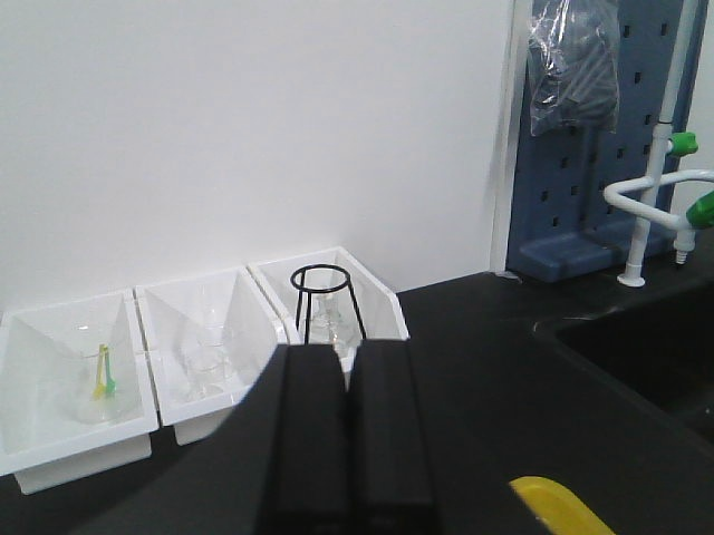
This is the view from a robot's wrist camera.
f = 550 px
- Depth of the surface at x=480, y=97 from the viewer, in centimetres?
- 89.2 cm
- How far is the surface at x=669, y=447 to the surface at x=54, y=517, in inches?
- 26.1 in
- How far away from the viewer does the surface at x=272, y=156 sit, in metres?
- 0.780 m
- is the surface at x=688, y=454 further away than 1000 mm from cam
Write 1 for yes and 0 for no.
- 0
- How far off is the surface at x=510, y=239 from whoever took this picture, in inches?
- 39.7 in
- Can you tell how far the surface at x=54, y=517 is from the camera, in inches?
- 21.7 in
